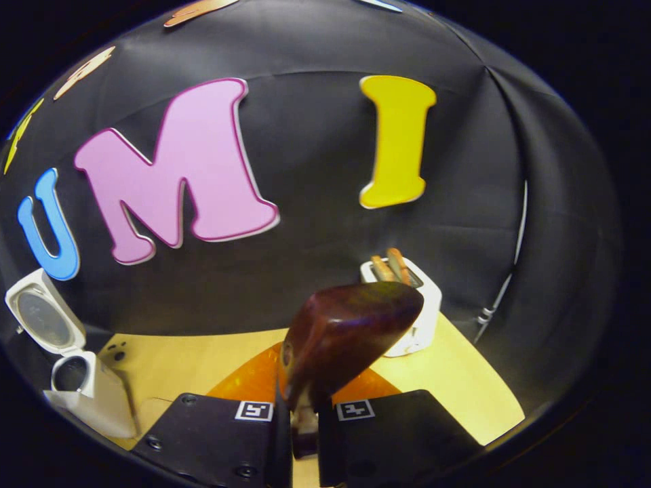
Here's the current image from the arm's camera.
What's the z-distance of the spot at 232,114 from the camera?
It's 23.6 centimeters away.
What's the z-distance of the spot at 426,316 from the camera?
It's 33.0 centimeters away.
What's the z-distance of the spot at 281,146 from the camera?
It's 28.5 centimeters away.
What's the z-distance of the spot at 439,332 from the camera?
It's 44.0 centimeters away.
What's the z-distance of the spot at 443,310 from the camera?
It's 55.4 centimeters away.
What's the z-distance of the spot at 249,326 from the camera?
It's 50.9 centimeters away.
